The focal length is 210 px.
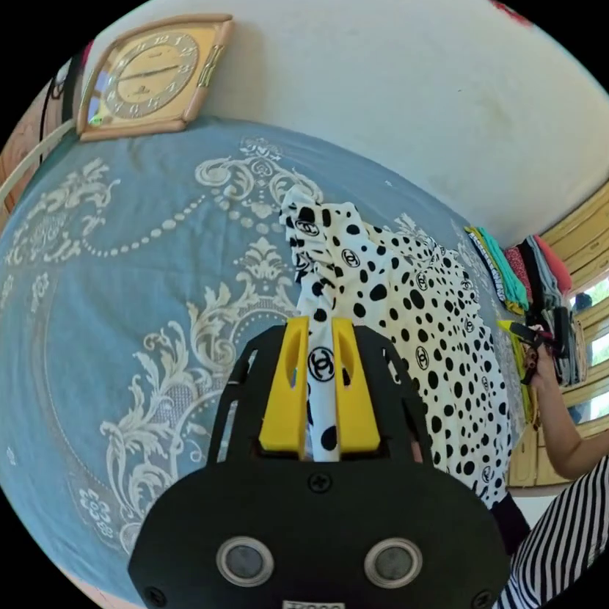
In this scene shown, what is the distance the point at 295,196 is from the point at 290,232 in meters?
0.08

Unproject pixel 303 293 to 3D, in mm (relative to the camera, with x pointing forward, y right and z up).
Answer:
(302, -2, 17)

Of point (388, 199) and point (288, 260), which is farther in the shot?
point (388, 199)

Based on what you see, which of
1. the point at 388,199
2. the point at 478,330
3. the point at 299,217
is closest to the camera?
the point at 299,217

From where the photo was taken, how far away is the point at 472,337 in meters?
0.45

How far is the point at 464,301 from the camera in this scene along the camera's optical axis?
1.678 feet

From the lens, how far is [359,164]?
0.65 metres

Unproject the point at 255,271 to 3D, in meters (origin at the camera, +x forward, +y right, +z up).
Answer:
(0.308, -0.074, 0.050)

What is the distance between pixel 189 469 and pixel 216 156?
23.59 inches

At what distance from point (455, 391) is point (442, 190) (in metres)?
1.03

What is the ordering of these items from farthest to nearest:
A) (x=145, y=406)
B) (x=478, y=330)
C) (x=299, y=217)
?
(x=478, y=330)
(x=299, y=217)
(x=145, y=406)

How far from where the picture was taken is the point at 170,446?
0.537 feet

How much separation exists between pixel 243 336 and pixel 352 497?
9.39 inches

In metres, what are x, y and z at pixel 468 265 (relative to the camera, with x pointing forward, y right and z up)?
(0.681, 0.674, 0.179)

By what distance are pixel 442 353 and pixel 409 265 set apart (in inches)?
8.29

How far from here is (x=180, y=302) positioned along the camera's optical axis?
0.801 feet

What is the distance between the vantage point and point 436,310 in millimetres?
438

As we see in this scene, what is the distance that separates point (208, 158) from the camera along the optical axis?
39.6 cm

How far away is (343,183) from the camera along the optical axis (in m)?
0.53

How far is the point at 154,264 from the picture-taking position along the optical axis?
0.25 m

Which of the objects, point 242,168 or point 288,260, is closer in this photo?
point 288,260

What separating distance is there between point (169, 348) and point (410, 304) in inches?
17.29

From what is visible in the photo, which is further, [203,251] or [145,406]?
[203,251]
